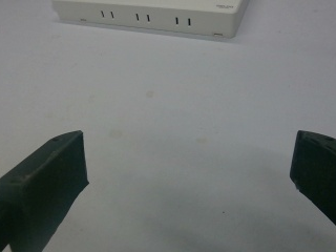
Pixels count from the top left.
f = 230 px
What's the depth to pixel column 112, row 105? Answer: 17.7 cm.
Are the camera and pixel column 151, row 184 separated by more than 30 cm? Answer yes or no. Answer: No.
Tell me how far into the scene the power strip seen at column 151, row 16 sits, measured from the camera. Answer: 22.6 cm.
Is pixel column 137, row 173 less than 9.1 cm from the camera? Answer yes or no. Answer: No.
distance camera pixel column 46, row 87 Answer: 20.0 cm.
